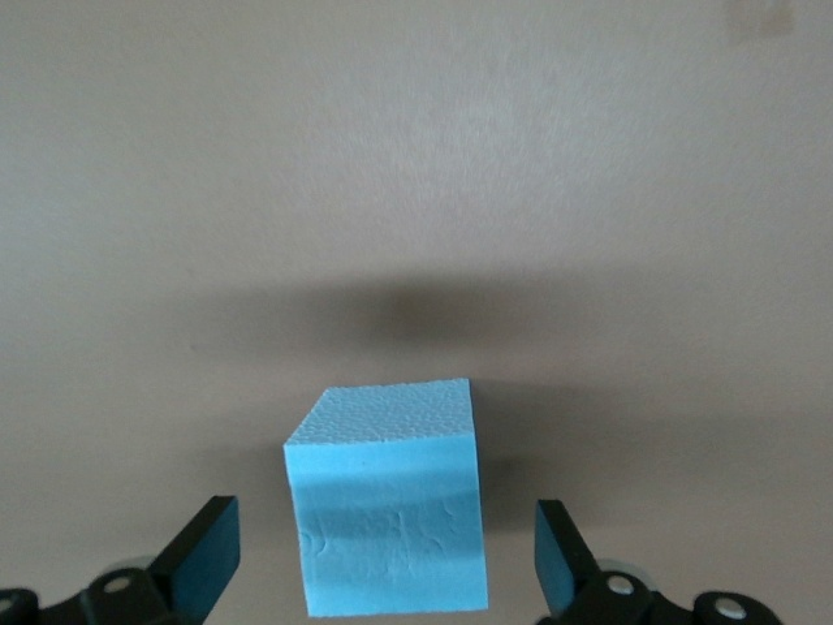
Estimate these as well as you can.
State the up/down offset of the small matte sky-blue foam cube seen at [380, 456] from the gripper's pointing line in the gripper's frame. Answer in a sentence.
That's 23mm up, gripper frame.
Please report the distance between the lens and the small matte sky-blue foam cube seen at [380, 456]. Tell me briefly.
Approximately 149mm.
